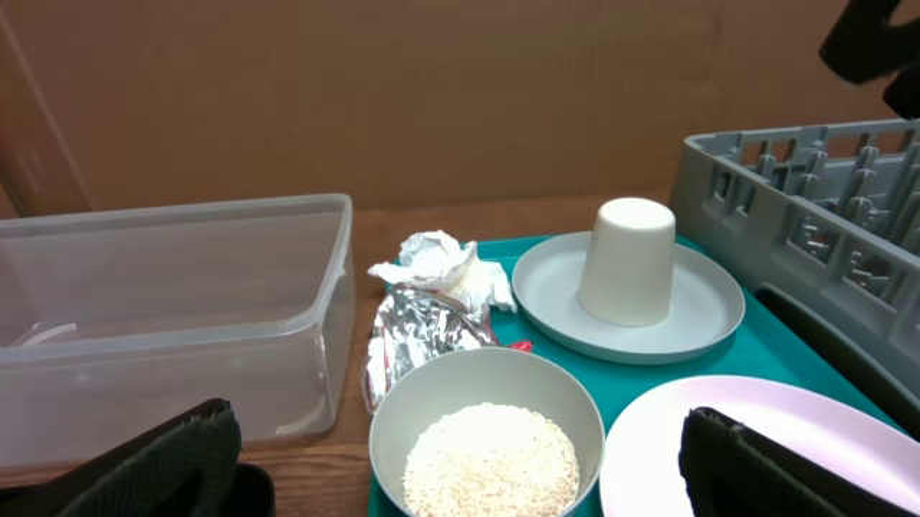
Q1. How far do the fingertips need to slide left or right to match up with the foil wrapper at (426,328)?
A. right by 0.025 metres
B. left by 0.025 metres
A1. B.

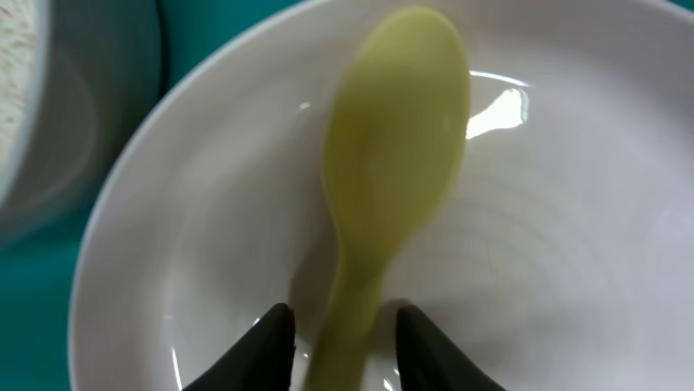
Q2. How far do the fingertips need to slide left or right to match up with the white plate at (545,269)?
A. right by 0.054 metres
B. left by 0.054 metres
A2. A.

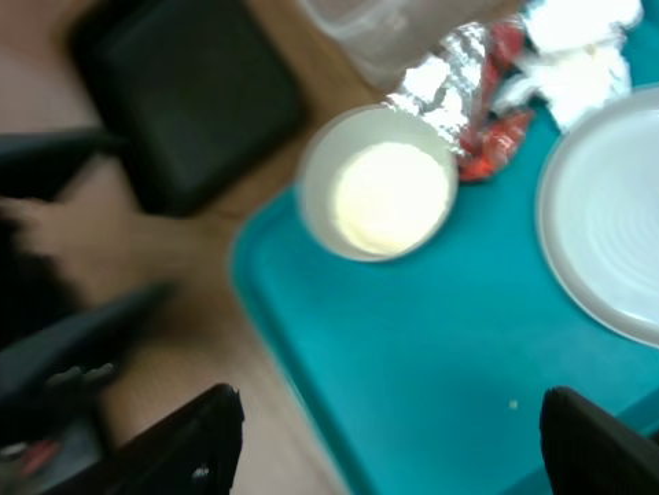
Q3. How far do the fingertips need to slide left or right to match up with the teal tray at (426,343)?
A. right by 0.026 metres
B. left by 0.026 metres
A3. A.

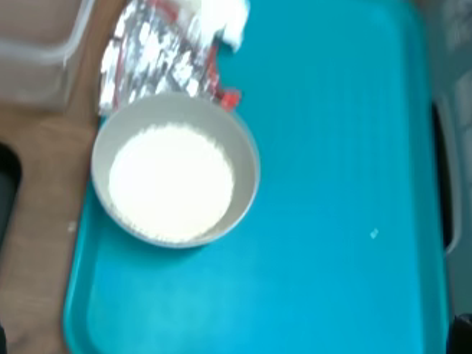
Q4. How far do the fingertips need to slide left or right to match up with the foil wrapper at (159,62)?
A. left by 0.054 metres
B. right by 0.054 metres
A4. A.

